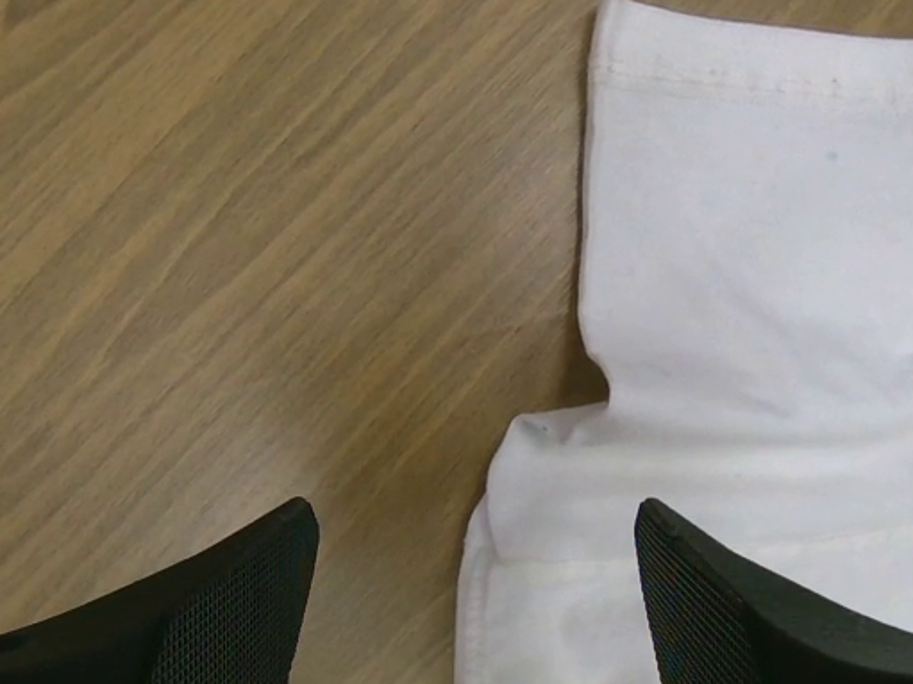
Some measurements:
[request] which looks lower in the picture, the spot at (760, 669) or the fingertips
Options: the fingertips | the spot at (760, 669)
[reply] the spot at (760, 669)
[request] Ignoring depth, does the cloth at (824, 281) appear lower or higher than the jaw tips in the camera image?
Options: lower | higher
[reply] higher
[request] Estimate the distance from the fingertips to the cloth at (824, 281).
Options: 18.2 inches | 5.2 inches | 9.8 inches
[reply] 5.2 inches
